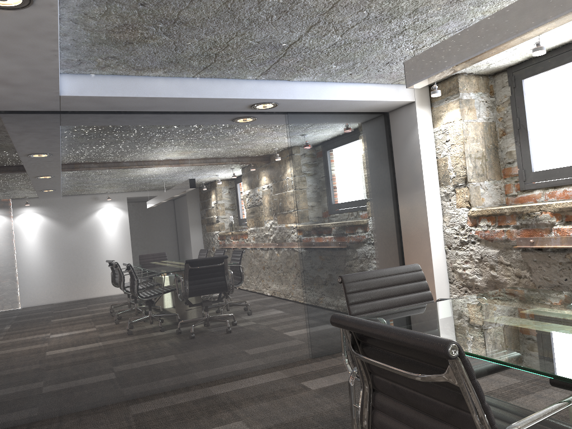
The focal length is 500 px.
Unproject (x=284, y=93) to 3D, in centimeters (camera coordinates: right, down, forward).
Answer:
(-1, -88, 361)

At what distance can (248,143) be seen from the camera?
3.91 metres

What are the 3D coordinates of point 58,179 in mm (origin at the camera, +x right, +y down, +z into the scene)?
(-1532, -239, 3335)

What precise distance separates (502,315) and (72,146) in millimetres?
2881

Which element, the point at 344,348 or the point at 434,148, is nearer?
the point at 344,348

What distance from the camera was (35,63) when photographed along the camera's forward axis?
244cm

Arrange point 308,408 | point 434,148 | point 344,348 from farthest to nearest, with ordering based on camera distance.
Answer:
point 434,148, point 308,408, point 344,348

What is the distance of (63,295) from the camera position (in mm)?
3304

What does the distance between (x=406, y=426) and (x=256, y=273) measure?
2653 millimetres

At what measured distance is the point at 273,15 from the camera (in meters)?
2.49

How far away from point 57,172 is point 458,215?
3011mm

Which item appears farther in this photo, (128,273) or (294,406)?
(128,273)

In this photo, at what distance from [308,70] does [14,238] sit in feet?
7.36

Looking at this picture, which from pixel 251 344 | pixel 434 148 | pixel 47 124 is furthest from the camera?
pixel 434 148

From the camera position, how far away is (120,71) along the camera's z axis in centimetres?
307

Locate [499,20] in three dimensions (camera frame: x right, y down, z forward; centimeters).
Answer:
(71, -65, 166)

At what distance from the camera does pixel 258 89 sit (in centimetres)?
353

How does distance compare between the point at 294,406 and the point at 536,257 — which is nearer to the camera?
the point at 294,406

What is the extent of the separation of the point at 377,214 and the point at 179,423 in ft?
7.76

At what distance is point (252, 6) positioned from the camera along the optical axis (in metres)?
2.37

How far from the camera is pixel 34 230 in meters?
3.26

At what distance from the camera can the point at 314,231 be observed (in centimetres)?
408

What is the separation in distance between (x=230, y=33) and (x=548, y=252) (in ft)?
8.01
